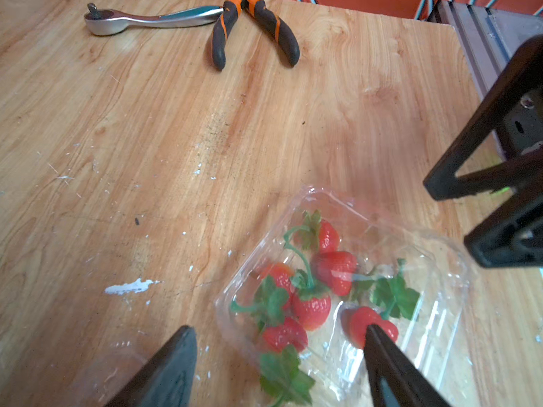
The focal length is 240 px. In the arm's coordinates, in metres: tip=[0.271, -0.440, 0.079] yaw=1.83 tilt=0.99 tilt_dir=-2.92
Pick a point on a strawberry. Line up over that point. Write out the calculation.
Strawberry: at (287, 334)
Going straight down, the gripper lands at: (275, 340)
Error right in the picture ≈ 0.007 m
Error up in the picture ≈ 0.003 m
Picture right, in the arm's axes = (cos(yaw), sin(yaw)) = (cos(1.83), sin(1.83)) = (-0.256, 0.967)
Picture up, in the arm's axes = (-sin(yaw), cos(yaw)) = (-0.967, -0.256)
Move = error right × picture right + error up × picture up = 0.007 × (-0.256, 0.967) + 0.003 × (-0.967, -0.256) = (-0.005, 0.006) m
Goal = tip + move = (0.271, -0.440) + (-0.005, 0.006) = (0.266, -0.434) m
Distance to move = √((-0.005)² + 0.006²) = 0.008 m
Lined up before the move (within 0.02 m)? 0.008 < 0.02, so yes
